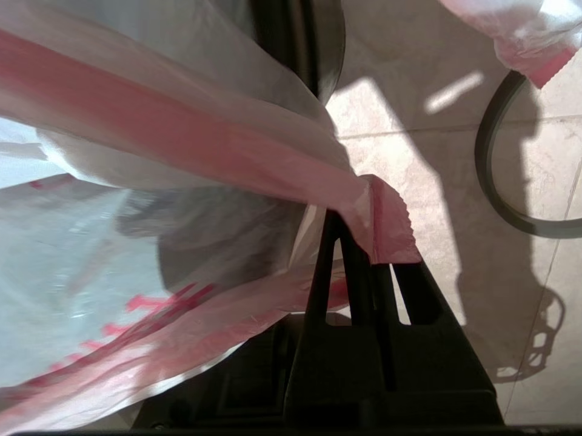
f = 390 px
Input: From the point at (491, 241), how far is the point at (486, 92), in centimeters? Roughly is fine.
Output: Best guess: 20 centimeters.
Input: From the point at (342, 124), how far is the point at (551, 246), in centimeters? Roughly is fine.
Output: Best guess: 32 centimeters.
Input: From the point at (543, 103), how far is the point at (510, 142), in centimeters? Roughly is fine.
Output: Best guess: 5 centimeters.
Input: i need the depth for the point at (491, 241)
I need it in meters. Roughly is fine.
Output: The depth is 0.48 meters.
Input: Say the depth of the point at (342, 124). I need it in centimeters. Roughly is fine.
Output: 41 centimeters from the camera.
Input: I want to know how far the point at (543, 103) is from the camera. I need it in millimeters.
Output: Around 372 millimeters.
